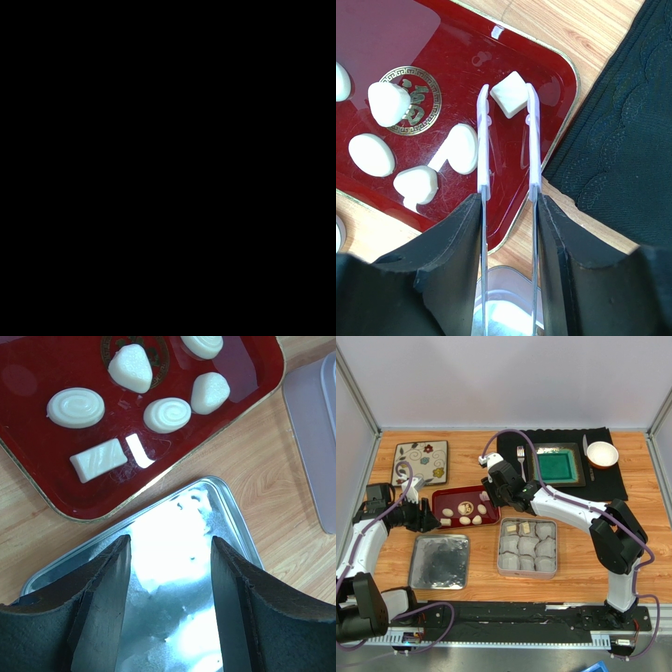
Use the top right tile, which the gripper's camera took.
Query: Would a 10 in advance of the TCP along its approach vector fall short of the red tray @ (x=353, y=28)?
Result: no
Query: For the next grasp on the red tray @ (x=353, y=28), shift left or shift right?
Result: left
